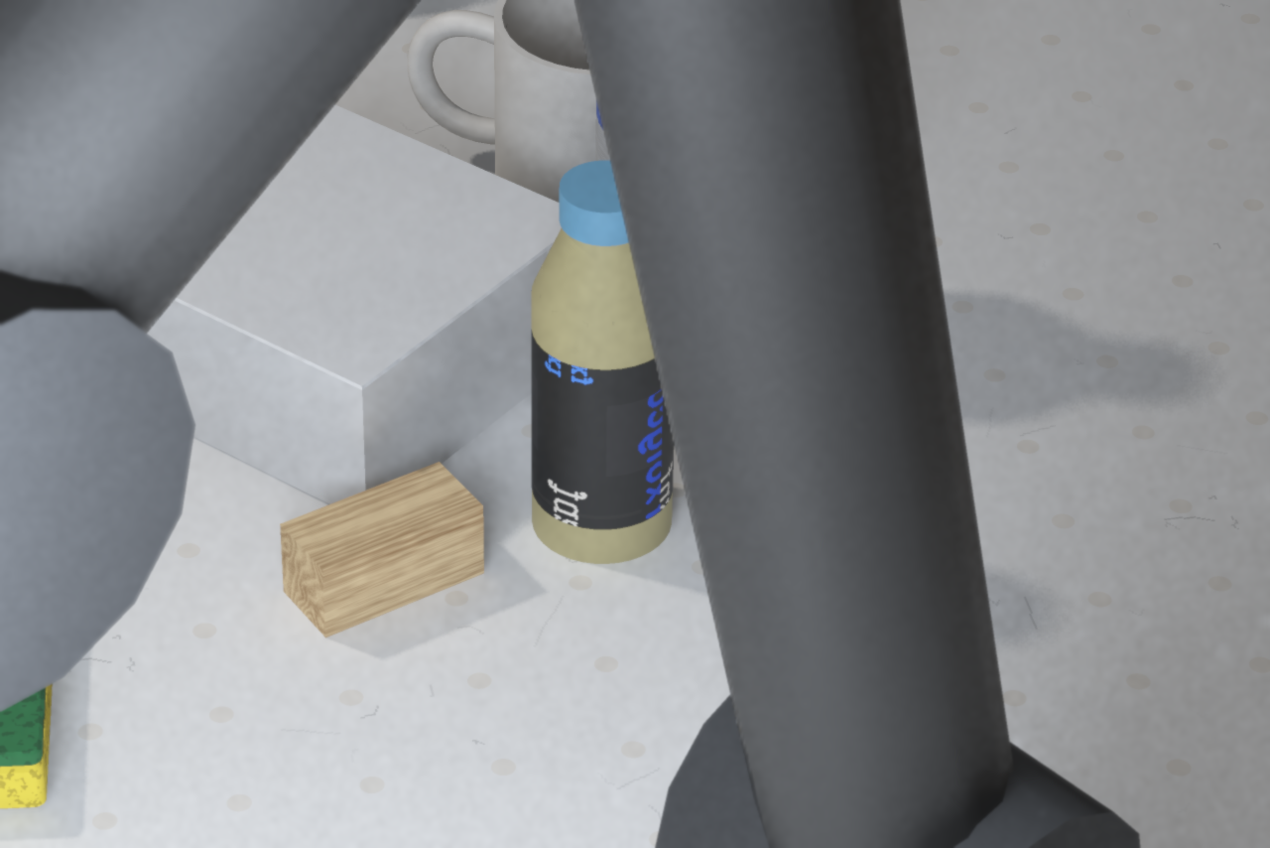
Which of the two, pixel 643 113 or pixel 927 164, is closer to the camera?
pixel 643 113

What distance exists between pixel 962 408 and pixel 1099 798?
8.05 inches

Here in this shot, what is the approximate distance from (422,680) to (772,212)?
54.3 centimetres

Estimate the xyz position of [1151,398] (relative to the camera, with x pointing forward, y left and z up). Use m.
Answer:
(1.459, -0.185, 0.009)

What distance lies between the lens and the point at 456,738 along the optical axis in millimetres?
1312

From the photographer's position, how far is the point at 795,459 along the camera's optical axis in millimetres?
868

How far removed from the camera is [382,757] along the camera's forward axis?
4.279 ft

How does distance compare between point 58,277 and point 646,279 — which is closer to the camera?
point 58,277

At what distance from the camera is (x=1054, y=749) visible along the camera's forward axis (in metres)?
1.311

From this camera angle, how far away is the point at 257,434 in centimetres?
140.9

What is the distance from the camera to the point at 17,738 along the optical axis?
4.174 feet

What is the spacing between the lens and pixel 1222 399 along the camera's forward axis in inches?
57.45

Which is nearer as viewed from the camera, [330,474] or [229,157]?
[229,157]

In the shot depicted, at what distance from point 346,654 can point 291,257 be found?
0.512ft

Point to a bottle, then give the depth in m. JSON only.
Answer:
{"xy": [595, 388], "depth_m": 1.336}

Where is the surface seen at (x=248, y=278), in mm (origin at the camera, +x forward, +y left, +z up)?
(1409, 134, 50)

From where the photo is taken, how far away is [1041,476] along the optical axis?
142.3 cm

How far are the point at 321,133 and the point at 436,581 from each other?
0.201m

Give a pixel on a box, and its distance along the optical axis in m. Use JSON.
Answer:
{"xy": [362, 312], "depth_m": 1.395}
